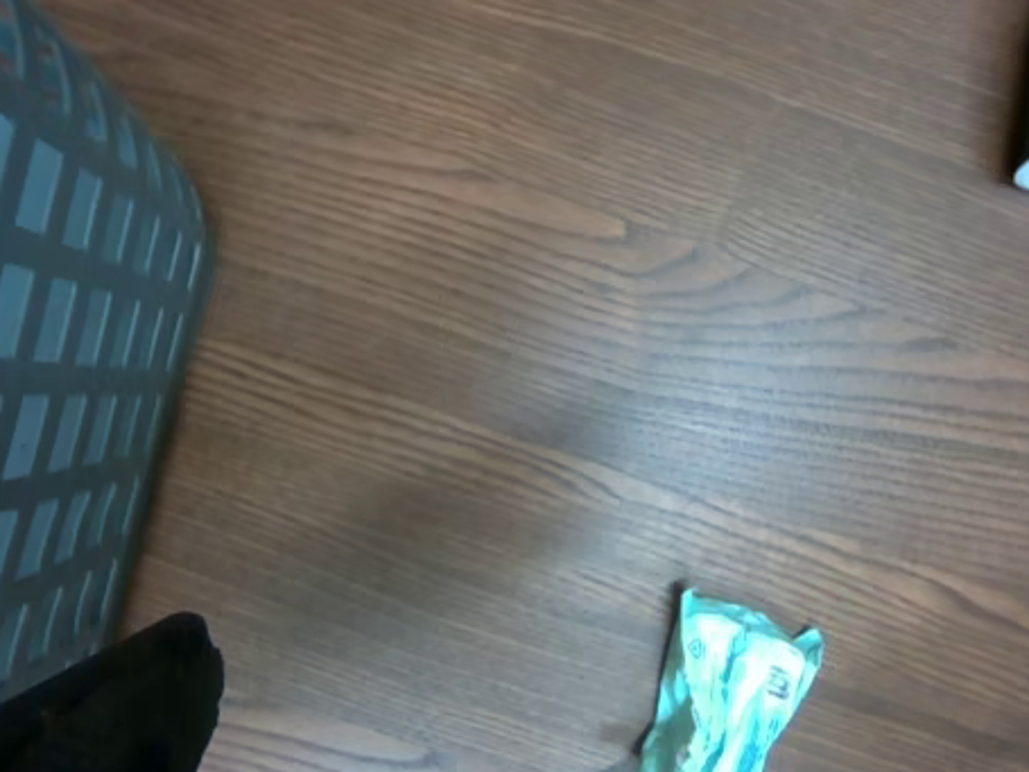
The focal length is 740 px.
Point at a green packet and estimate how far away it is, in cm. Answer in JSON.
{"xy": [742, 671], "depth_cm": 35.0}
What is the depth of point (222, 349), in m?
0.362
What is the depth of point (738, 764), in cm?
34.4
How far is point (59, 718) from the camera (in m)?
0.069
